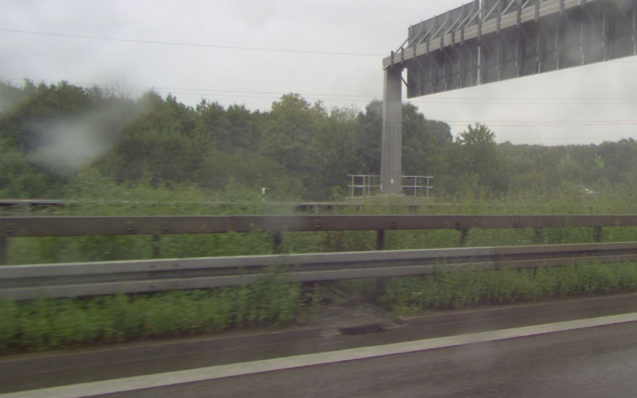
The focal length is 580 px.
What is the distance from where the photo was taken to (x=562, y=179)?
404 inches

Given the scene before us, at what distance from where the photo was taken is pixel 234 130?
204 ft

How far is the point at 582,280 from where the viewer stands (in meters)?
7.87

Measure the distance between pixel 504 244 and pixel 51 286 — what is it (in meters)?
5.32

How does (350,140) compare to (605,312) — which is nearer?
(605,312)

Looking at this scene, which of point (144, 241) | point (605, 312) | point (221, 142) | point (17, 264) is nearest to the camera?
point (17, 264)

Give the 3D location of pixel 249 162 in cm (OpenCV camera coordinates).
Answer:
(-545, -283, 4830)

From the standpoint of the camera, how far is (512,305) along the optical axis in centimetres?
727

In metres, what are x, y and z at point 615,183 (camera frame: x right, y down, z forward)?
(6.42, -0.32, 11.71)

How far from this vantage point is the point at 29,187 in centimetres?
2676

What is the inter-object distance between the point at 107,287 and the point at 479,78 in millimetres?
22328

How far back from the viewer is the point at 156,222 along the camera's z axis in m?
6.28

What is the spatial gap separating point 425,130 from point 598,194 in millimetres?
42086

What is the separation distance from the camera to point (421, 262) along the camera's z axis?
23.4 feet

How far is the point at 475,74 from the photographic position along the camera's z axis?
25404mm

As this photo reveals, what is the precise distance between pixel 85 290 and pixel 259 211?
2785mm

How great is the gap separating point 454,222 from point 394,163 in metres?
24.4

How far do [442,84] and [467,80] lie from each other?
1.94 metres

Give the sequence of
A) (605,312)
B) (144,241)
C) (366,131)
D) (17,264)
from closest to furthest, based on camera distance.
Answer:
(17,264) < (144,241) < (605,312) < (366,131)

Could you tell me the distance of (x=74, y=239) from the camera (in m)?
6.71

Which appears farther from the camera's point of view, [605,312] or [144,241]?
[605,312]

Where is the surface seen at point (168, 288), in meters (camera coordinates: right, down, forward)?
(-1.47, 0.86, 6.11)
